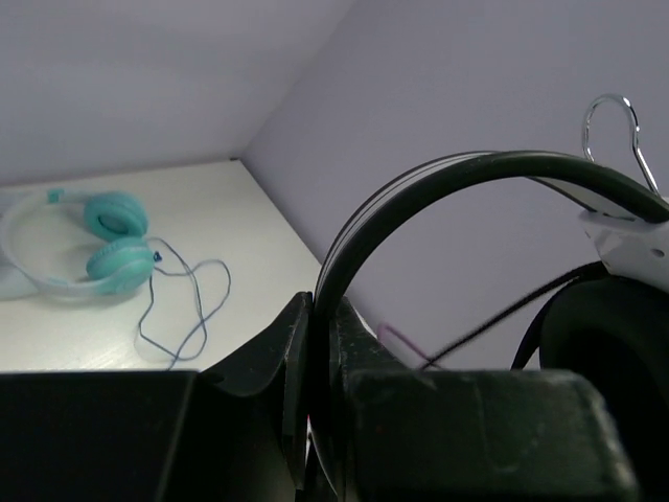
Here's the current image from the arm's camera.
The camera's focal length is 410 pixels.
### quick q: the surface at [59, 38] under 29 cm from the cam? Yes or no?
No.

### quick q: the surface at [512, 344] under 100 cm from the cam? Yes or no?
Yes.

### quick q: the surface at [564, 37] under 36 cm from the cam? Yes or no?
No.

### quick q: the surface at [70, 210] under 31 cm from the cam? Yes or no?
No.

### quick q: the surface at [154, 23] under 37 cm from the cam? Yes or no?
No.

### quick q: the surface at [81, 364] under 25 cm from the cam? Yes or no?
No.

